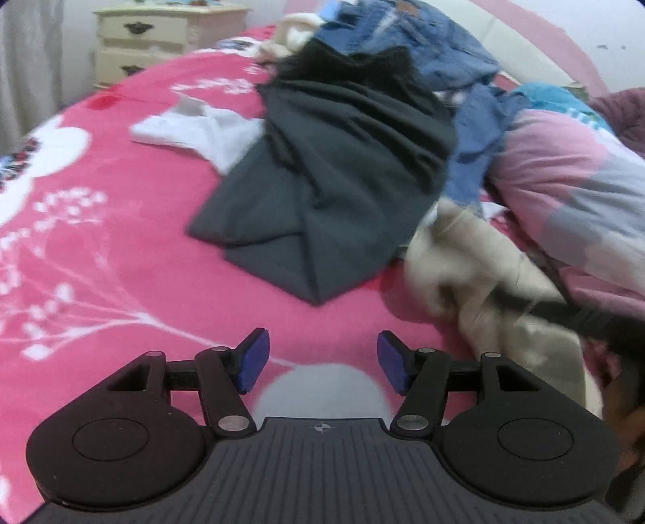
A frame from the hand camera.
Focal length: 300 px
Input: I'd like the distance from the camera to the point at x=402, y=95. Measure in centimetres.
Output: 35.1
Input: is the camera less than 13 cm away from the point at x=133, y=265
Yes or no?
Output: No.
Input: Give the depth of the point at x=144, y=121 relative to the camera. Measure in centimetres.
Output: 30.1
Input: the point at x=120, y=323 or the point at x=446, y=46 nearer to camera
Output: point at x=120, y=323
